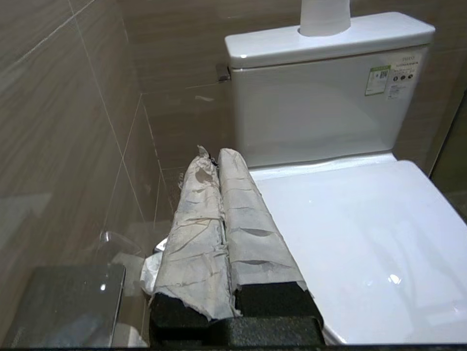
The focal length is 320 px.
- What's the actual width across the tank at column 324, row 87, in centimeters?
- Around 40.8 cm across.
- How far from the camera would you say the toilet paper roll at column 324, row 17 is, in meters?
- Roughly 0.672 m from the viewpoint.
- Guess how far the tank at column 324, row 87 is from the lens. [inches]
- I'd say 27.7 in.
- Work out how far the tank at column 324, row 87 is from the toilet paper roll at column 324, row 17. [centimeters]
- Best guess: 14.4 cm.
